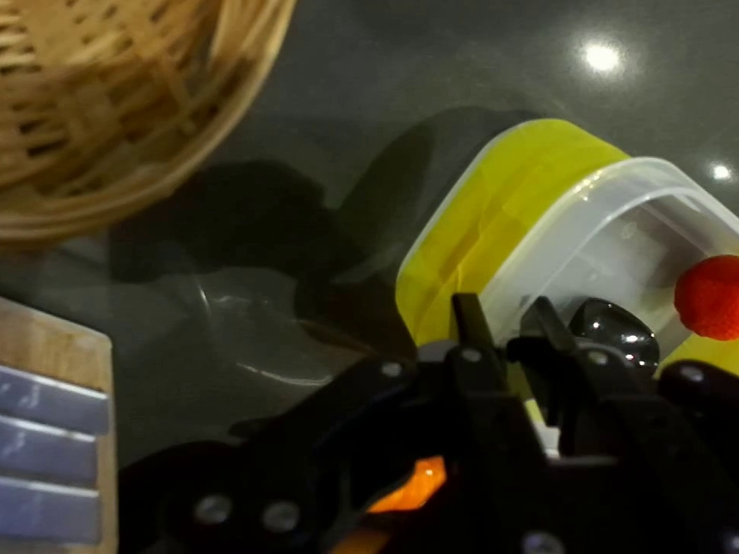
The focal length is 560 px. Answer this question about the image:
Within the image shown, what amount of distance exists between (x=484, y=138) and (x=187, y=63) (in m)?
0.131

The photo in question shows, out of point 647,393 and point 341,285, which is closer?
point 647,393

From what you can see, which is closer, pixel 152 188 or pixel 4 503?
pixel 152 188

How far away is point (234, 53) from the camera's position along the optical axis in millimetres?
99

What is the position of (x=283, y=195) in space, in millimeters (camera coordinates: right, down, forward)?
(-29, -28, 197)

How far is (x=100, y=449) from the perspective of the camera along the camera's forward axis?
6.38 inches

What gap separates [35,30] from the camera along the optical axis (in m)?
0.114

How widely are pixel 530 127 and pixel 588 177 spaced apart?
0.048m

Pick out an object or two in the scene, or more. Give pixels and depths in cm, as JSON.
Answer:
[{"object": "round red-orange fruit", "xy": [722, 297], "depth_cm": 21.6}]

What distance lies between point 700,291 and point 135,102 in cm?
21.5

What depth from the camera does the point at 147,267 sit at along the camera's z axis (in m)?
0.197

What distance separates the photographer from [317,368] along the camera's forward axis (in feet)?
0.847

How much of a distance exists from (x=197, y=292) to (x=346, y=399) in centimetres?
11.8

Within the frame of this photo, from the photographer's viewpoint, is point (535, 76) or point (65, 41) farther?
point (535, 76)

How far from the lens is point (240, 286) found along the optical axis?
215 millimetres

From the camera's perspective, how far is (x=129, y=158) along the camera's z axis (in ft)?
0.340

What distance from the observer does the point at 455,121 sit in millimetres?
200

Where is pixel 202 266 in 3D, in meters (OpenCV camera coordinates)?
(-0.059, -0.004, 0.204)
